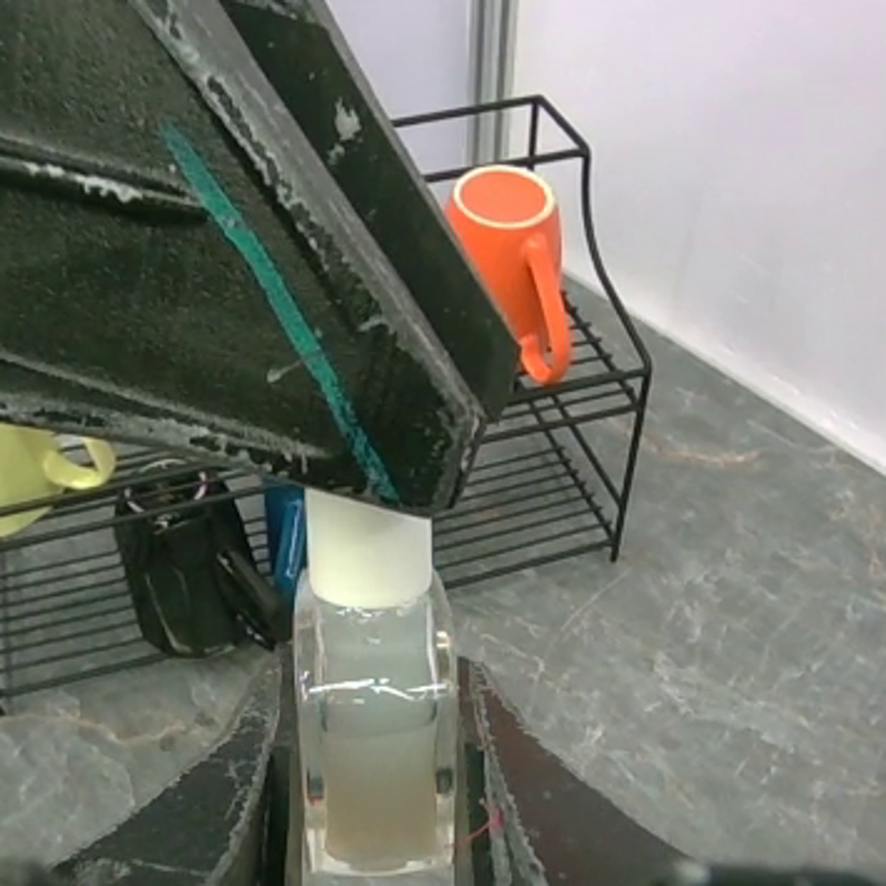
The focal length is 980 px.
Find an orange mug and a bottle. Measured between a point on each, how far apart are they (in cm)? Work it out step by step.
Orange mug: pixel (500, 208), depth ≈ 54.9 cm
Bottle: pixel (373, 640), depth ≈ 12.3 cm
Difference across the image ≈ 21.2 cm
Depth difference = 54.9 − 12.3 = 42.6 cm
Total distance = √(difference across the image² + depth difference²) = √(21.2² + 42.6²) = 47.6 cm
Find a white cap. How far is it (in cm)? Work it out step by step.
Position in the image: (368, 552)
Edge pixels: (308, 549), (430, 549)
Apparent span = 430 − 308 = 122 px
Real span ≈ 1.5 cm
Depth = focal length × real span ÷ apparent span = 980 × 1.5 ÷ 122 = 12.0 cm
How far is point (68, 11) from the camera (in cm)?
8.6
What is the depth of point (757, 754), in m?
0.585
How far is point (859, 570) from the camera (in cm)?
67.8
